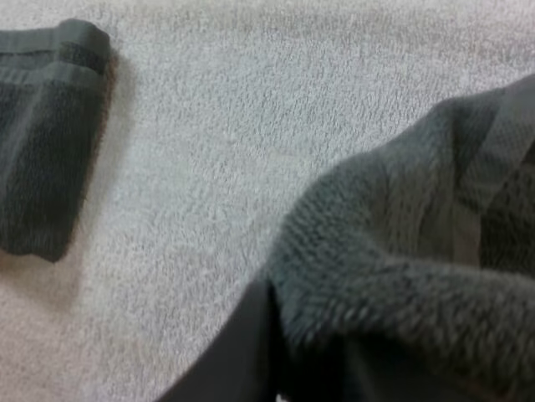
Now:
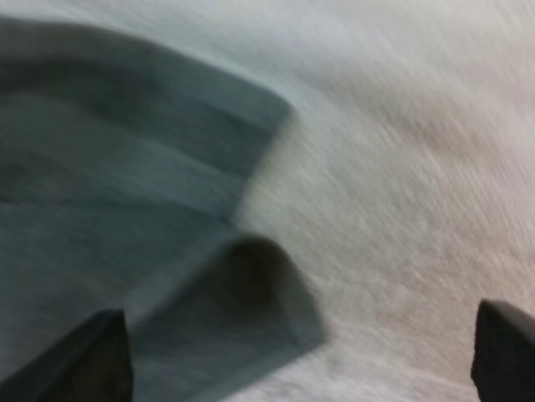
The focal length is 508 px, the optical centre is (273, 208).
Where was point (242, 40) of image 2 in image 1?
out of view
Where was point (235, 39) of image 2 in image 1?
out of view
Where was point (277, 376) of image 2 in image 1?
out of view
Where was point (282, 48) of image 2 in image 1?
out of view
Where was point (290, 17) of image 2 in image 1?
out of view
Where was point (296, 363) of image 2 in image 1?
out of view
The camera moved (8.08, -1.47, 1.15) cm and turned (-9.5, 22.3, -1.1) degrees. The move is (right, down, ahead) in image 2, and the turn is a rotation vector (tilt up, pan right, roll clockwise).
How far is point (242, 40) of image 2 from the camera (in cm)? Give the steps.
In image 1: out of view, so can't triangulate
Estimated depth ≈ 25.5 cm
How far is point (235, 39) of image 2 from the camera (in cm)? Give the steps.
In image 1: out of view, so can't triangulate
Estimated depth ≈ 25.5 cm
